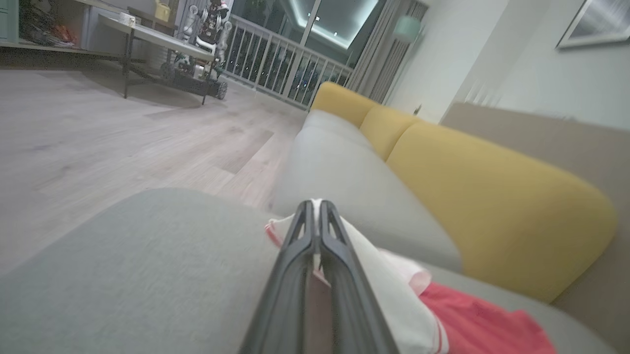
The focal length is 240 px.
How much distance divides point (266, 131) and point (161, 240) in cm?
199.1

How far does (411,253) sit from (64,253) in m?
0.659

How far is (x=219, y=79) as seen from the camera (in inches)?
103.60

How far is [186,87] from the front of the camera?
7.239 feet

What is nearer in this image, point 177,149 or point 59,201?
point 59,201

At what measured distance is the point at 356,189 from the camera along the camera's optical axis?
72.5cm

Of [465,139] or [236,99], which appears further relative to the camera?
[236,99]

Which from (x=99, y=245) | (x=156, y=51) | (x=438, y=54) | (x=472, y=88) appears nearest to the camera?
(x=99, y=245)

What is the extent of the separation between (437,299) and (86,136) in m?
1.418

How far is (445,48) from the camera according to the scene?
2.158 m

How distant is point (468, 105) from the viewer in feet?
4.996

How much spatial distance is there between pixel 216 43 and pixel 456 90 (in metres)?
2.242

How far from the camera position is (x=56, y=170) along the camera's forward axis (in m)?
0.786

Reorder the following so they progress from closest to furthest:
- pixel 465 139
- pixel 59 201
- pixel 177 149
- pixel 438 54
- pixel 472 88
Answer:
pixel 59 201 < pixel 465 139 < pixel 177 149 < pixel 472 88 < pixel 438 54

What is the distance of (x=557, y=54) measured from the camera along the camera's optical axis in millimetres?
1292

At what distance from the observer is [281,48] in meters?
3.390

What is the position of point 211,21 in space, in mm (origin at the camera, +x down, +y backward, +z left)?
(-1425, -2269, 977)

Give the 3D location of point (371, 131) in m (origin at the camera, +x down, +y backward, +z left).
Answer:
(-0.353, -2.206, -0.533)

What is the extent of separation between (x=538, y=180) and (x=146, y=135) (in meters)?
1.642

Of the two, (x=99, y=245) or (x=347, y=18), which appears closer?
(x=99, y=245)

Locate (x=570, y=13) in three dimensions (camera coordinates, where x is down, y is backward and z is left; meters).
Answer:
(-0.916, -1.281, -1.507)

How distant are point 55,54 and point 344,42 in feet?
10.317

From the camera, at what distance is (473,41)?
175.8 centimetres
